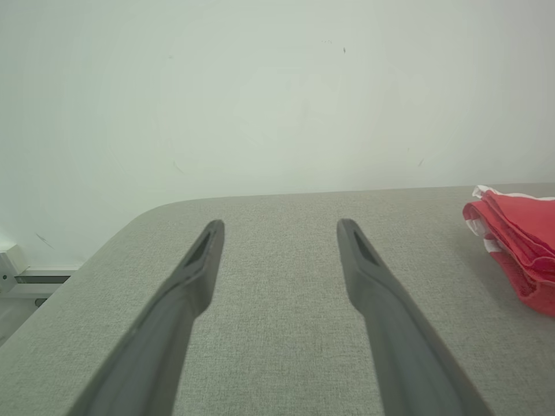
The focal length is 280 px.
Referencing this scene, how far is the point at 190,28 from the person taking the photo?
0.598 meters

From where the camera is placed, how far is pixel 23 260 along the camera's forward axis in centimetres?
86.3

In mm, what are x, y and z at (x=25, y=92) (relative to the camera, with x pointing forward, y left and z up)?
(674, 619, 285)

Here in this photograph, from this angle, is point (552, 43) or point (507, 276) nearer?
point (507, 276)

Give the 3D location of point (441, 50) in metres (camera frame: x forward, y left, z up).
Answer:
(0.580, -0.337, 0.325)

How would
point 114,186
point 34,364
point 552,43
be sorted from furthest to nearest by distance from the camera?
1. point 114,186
2. point 552,43
3. point 34,364

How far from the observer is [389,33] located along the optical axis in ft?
1.886

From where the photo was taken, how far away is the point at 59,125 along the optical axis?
0.697 metres

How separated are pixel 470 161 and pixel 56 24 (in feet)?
3.274

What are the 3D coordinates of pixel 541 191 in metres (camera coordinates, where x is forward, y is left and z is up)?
(0.457, -0.443, 0.028)

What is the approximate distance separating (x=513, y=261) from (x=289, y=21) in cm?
57.3

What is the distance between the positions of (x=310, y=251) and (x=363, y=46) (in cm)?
47.8

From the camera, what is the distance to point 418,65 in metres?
0.594

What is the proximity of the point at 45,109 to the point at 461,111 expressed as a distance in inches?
38.85

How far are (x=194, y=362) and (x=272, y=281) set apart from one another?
11.1 centimetres

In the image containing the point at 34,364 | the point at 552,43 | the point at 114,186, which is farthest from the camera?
the point at 114,186

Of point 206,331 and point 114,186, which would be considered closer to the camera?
point 206,331

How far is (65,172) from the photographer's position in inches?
29.28

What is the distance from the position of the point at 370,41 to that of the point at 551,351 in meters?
0.590

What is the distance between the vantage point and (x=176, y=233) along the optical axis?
0.432 metres

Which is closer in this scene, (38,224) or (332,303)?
(332,303)

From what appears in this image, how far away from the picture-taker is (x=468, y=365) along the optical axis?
0.210m

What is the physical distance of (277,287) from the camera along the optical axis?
11.60 inches
